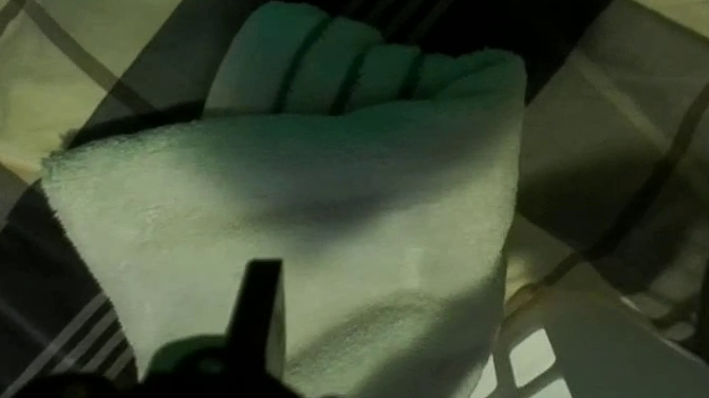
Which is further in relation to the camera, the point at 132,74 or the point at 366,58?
the point at 132,74

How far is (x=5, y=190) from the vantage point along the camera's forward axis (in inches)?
15.34

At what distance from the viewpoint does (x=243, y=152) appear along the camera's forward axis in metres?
0.327

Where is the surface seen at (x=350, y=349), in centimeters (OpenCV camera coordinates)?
(-0.2, 6.8, 34.9)

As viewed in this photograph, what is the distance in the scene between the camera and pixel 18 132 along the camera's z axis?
0.383m

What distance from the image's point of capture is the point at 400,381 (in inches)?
13.91

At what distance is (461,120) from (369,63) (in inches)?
1.98

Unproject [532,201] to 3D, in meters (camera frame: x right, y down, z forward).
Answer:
(0.089, 0.001, 0.388)

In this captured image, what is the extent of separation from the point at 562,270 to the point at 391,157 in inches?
5.45

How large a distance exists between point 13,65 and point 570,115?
0.910ft

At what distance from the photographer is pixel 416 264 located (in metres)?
0.337

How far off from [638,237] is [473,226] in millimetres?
121

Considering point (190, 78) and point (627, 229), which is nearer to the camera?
point (190, 78)

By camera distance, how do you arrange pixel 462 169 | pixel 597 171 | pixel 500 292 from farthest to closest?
pixel 597 171
pixel 500 292
pixel 462 169

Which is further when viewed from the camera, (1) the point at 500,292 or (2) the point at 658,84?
(2) the point at 658,84

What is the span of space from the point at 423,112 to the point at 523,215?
0.103 metres

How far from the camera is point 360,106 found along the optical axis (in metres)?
0.332

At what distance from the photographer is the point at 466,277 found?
1.113 feet

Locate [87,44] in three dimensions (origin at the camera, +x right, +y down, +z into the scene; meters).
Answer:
(-0.129, -0.075, 0.372)

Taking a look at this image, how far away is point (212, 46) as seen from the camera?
0.365 meters

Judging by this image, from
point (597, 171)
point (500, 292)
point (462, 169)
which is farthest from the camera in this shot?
point (597, 171)

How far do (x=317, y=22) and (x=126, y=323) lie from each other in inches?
6.60

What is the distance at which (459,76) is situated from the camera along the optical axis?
1.073ft
